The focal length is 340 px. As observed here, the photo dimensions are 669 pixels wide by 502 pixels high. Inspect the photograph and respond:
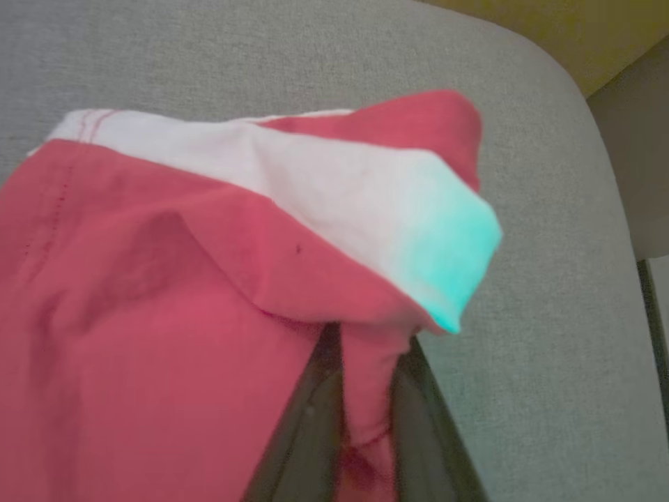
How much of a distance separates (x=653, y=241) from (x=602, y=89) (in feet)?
0.749

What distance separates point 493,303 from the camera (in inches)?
6.61

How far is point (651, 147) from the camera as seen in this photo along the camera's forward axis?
1.252ft

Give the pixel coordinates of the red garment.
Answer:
(126, 314)

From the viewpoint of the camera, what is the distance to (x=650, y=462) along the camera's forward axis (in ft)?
0.534

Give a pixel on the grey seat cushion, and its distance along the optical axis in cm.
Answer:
(543,173), 20.7 cm

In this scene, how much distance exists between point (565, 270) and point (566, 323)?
0.031 meters

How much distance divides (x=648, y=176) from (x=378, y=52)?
1.309 ft

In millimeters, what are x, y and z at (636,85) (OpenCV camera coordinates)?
(365, -202, 391)

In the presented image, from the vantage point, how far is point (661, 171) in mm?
374

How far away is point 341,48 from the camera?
208 mm

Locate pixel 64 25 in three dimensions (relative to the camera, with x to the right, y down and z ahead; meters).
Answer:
(-0.130, -0.109, 0.177)

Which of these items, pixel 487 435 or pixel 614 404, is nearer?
pixel 487 435

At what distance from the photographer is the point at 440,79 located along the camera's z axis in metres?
0.216

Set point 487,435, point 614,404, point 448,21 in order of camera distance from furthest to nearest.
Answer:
point 448,21 > point 614,404 > point 487,435

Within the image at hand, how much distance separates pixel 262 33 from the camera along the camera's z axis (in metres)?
0.200

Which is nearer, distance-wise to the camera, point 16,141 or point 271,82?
point 16,141

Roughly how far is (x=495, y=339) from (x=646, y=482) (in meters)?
0.122

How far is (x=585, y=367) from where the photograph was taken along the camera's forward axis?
6.70 inches
